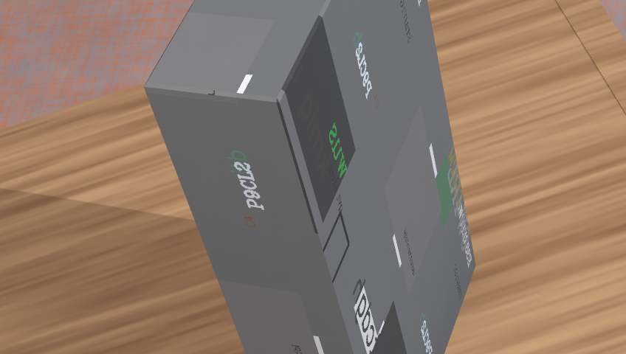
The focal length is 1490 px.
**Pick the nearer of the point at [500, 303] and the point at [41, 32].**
the point at [500, 303]

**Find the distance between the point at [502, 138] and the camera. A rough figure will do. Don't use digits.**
twenty-two inches

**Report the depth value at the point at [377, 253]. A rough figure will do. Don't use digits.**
seventeen inches

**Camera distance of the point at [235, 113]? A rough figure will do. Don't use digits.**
fourteen inches

